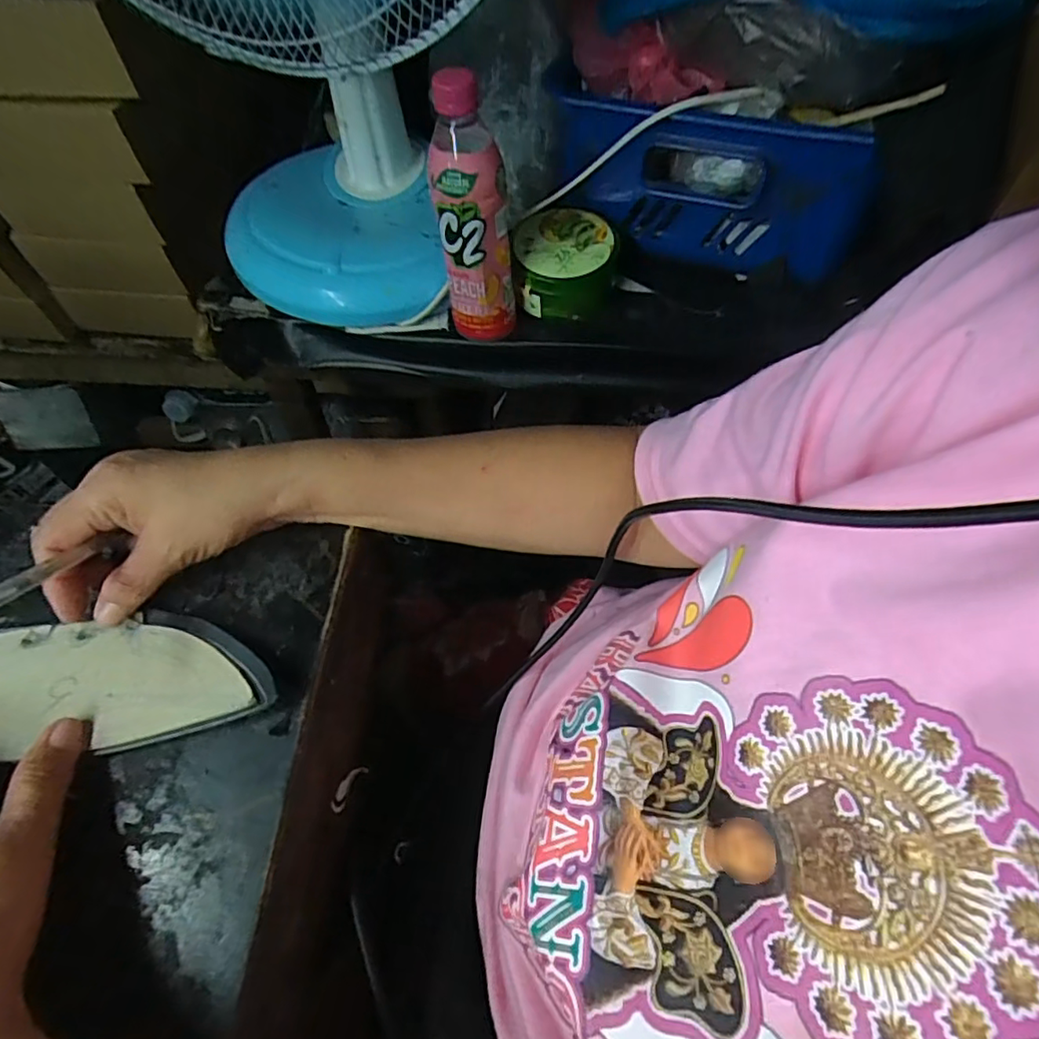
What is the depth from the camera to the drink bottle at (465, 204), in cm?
48.3
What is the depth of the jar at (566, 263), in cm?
56.5
